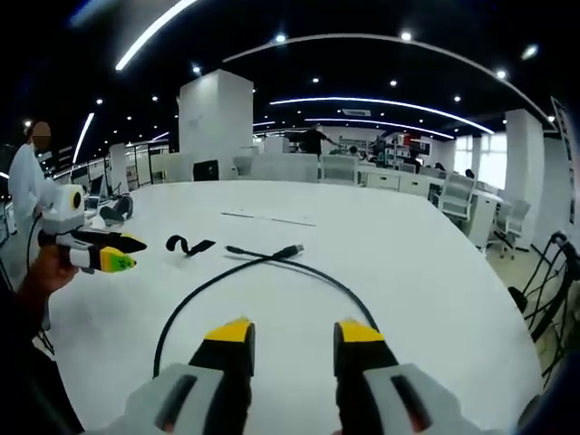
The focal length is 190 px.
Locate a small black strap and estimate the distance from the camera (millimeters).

(198, 246), 355 millimetres

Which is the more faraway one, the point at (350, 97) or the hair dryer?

not in this picture

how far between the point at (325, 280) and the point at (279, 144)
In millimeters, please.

2502

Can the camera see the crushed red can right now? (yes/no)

no

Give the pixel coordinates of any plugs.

(290, 251)

